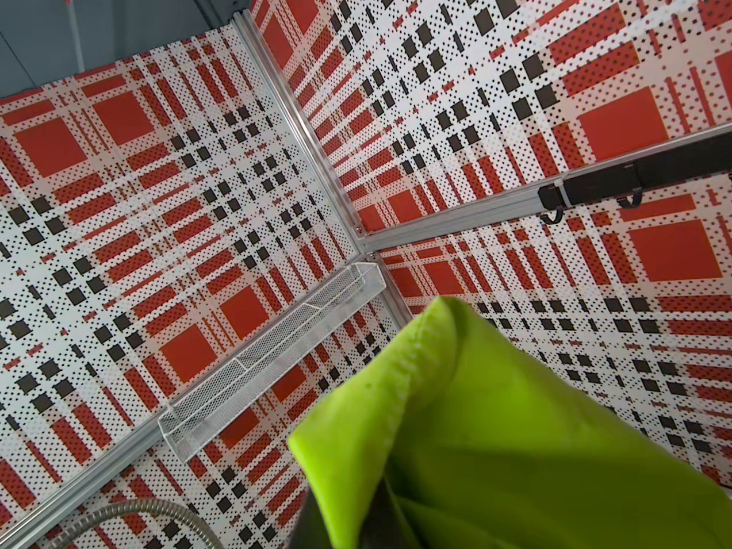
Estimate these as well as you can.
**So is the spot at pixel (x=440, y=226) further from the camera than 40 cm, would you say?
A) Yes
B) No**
A

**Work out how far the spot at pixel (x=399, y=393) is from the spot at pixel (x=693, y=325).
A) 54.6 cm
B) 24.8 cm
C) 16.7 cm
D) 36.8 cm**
A

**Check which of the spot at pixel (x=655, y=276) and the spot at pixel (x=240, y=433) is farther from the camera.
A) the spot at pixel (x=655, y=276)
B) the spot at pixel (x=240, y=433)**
B

